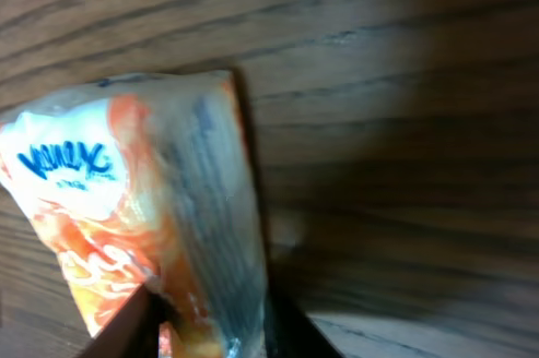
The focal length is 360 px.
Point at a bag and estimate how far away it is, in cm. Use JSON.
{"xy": [117, 154], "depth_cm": 6.1}
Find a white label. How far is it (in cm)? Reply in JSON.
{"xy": [61, 154], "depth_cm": 6.6}
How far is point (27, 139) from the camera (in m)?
0.069
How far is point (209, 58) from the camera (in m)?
0.078
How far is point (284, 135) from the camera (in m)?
0.078
